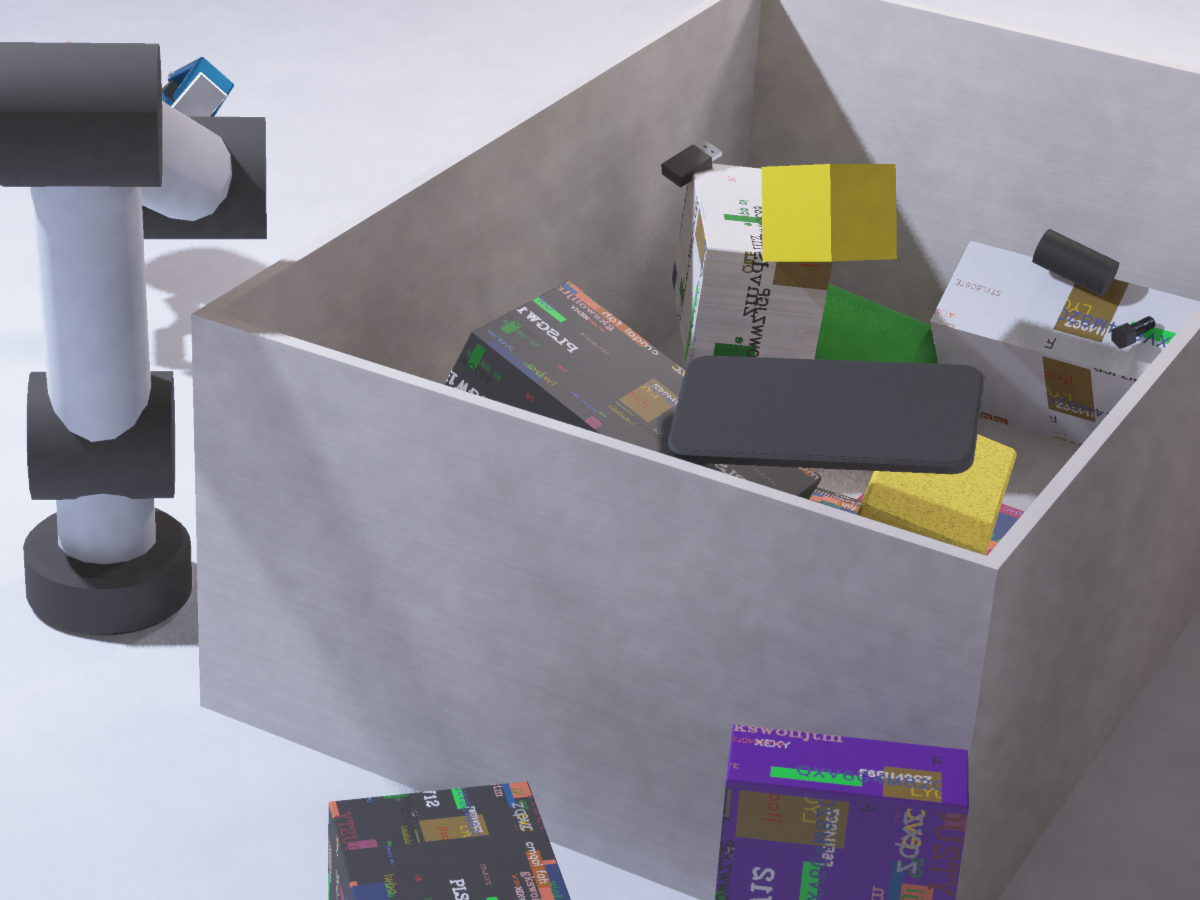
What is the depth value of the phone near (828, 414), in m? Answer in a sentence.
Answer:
The depth of the phone near (828, 414) is 1.30 m.
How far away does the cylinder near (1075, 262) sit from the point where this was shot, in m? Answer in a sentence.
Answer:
The camera sees the cylinder near (1075, 262) at a depth of 1.57 m.
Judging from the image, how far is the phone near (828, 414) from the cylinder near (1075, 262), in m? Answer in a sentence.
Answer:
The phone near (828, 414) and the cylinder near (1075, 262) sit about 0.33 m from each other.
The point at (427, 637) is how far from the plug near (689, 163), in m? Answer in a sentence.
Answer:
As the crow flies, the plug near (689, 163) to the point at (427, 637) is 0.43 m.
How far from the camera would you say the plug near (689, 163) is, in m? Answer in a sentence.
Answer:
Relative to the camera, the plug near (689, 163) sits at a depth of 1.58 m.
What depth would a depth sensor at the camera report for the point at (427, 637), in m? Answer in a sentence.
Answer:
The distance from the camera to the point at (427, 637) is 1.26 m.
